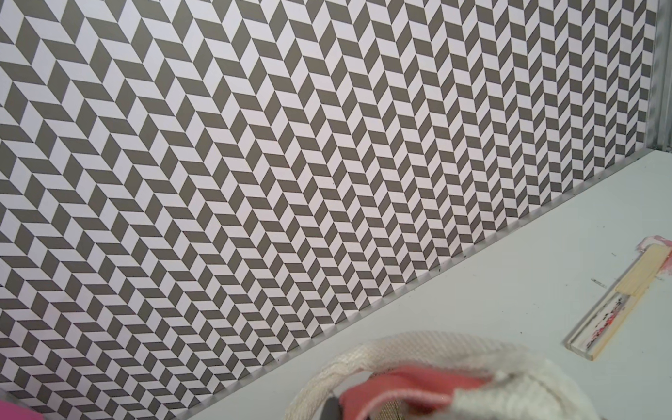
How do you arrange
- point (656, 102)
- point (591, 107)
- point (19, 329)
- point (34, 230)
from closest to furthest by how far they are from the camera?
1. point (34, 230)
2. point (19, 329)
3. point (591, 107)
4. point (656, 102)

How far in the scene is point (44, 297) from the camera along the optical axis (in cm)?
42.0

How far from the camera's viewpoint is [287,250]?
50.5cm

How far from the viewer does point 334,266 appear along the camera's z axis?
54.2cm

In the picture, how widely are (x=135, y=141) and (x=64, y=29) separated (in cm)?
11.9

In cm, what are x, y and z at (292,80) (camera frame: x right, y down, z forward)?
(-5.6, -15.4, 42.1)

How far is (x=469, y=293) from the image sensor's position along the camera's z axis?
520 millimetres

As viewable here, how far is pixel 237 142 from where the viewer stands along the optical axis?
427mm

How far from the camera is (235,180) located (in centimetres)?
44.4

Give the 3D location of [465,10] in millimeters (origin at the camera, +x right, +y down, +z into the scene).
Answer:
(175, -253, 457)

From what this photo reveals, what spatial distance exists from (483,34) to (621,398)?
0.449 m

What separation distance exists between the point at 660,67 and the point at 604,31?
0.524 ft

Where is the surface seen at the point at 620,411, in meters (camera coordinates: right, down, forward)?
(0.294, 0.196, 0.337)

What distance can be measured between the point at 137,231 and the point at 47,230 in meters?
0.100

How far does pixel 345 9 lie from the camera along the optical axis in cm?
41.0

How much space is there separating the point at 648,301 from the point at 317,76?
1.612ft

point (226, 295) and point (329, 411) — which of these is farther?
point (226, 295)

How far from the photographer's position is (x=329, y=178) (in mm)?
484

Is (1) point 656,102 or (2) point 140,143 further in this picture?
(1) point 656,102

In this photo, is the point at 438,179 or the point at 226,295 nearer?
the point at 226,295

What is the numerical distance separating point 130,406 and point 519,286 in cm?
65.3

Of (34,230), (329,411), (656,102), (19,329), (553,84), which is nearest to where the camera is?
(329,411)

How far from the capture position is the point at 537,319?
447mm
